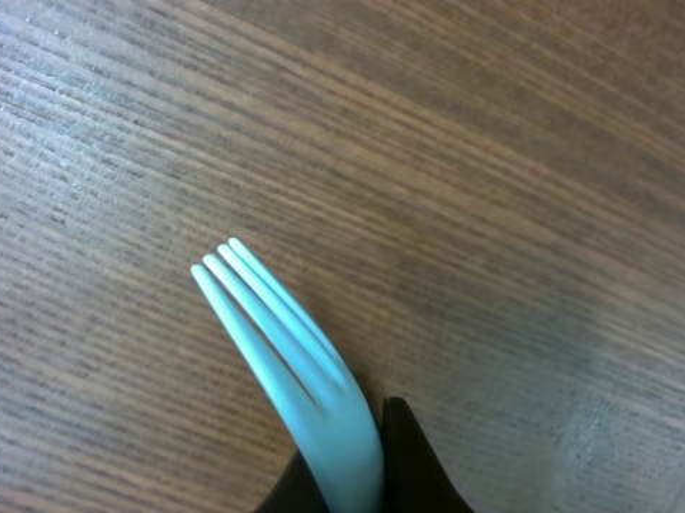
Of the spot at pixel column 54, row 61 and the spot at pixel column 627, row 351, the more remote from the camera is the spot at pixel column 627, row 351.
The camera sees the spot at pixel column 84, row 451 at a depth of 3.7 inches.
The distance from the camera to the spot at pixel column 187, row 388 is 3.8 inches.
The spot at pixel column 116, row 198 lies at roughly 3.7 inches from the camera.
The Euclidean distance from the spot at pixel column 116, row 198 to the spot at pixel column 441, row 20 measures 3.1 inches.
